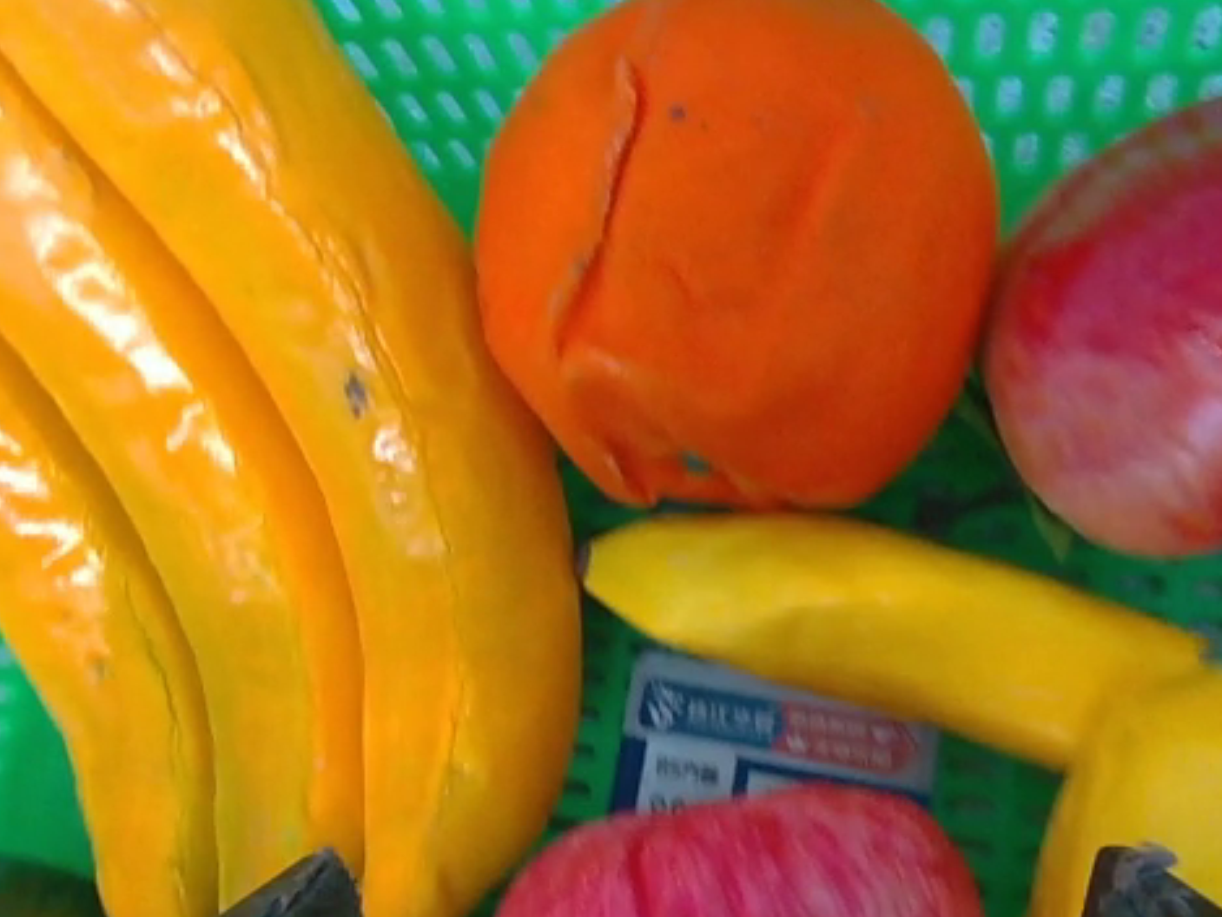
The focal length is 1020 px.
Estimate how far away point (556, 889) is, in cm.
12.7
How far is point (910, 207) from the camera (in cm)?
12.2
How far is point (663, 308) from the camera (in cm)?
12.1
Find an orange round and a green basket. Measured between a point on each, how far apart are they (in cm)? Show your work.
Orange round: at (736, 227), depth ≈ 12.0 cm
Green basket: at (1079, 19), depth ≈ 13.9 cm
Difference in the image plane ≈ 5.9 cm
Depth difference = 13.9 − 12.0 = 1.9 cm
Distance = √(difference in the image plane² + depth difference²) = √(5.9² + 1.9²) = 6.2 cm
